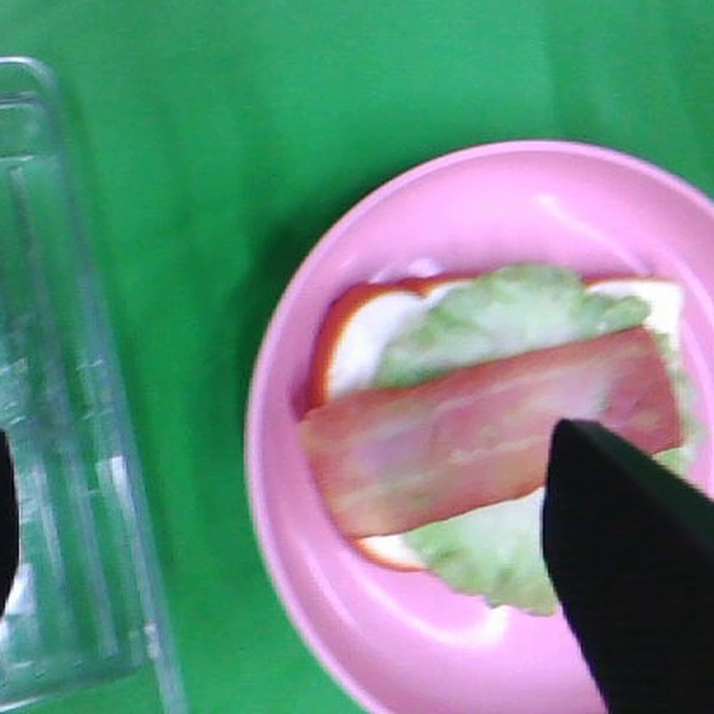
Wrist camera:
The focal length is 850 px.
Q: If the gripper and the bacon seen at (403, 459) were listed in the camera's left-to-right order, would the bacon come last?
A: yes
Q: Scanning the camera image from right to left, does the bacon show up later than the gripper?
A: no
